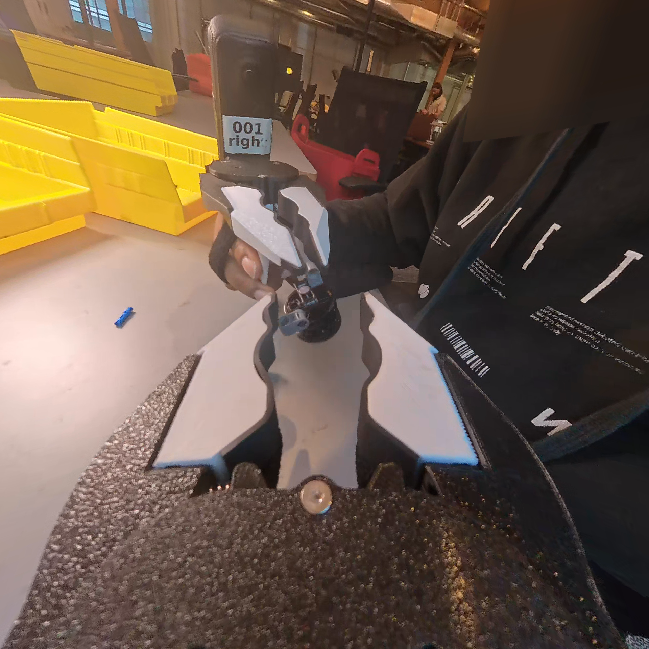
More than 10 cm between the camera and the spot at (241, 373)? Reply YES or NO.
NO
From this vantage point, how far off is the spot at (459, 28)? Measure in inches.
184.1 in
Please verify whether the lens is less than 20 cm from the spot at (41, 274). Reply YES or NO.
NO
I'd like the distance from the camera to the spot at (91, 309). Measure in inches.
10.2 in
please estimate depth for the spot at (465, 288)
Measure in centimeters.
23.2 cm
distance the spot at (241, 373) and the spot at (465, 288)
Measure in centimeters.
21.2 cm
